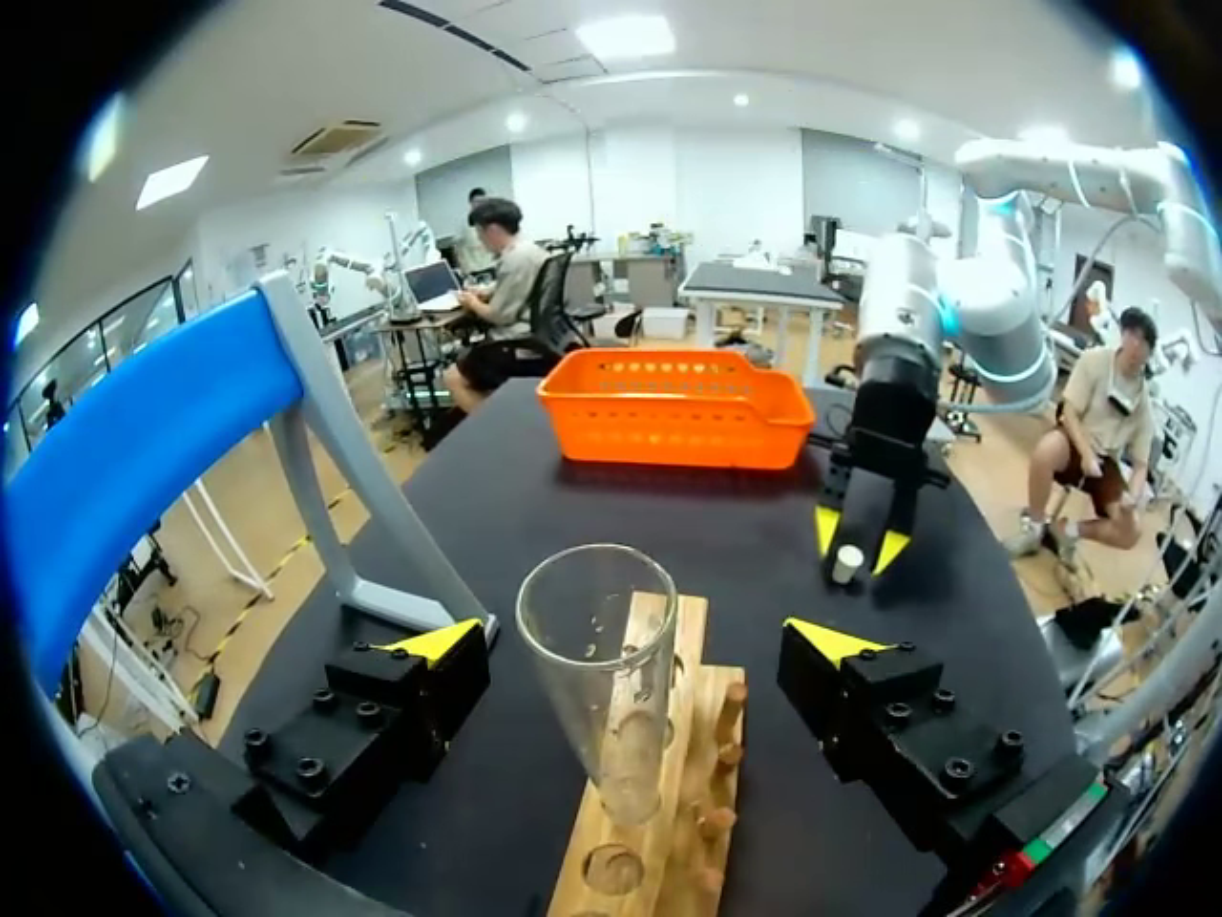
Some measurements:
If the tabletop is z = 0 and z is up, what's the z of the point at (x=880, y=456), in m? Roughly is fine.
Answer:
0.08 m.
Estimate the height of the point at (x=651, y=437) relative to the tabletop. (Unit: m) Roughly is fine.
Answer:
0.04 m.
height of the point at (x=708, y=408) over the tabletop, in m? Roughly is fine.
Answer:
0.08 m.
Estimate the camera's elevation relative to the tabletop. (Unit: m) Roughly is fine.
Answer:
0.25 m.
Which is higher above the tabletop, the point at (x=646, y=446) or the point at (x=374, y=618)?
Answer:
The point at (x=646, y=446).
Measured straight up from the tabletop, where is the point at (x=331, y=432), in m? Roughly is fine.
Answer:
0.18 m.
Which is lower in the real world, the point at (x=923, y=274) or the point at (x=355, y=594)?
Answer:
The point at (x=355, y=594).
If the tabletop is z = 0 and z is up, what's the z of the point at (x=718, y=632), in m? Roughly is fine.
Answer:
0.00 m.
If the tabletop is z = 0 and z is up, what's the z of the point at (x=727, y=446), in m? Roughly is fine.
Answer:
0.03 m.
